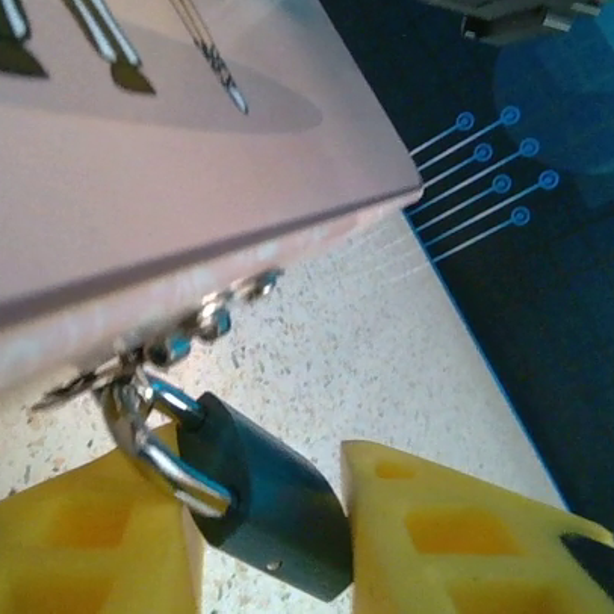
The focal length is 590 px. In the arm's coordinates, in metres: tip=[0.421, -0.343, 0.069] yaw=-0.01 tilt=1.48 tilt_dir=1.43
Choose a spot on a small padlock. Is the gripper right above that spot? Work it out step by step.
Small padlock: pixel (265, 501)
Where the gripper would land: (46, 567)
Offset right in the image ≈ -0.011 m (measured in the arm's xy plane; from this camera angle, the point appears right of the landing spot)
Offset up in the image ≈ -0.014 m (measured in the arm's xy plane; from this camera angle, the point appears above the landing spot)
Image right, in the arm's axes = (cos(yaw), sin(yaw)) = (cos(-0.01), sin(-0.01)) = (1.000, -0.010)
Image up, in the arm's axes = (-sin(yaw), cos(yaw)) = (0.010, 1.000)
Move = offset right × image right + offset up × image up = -0.011 × (1.000, -0.010) + (-0.014) × (0.010, 1.000) = (-0.011, -0.014) m
Target = tip + move = (0.421, -0.343) + (-0.011, -0.014) = (0.410, -0.357) m
Length of the move = √((-0.011)² + (-0.014)²) = 0.018 m
Lined up (within 0.02 m)? 0.018 < 0.02, so yes
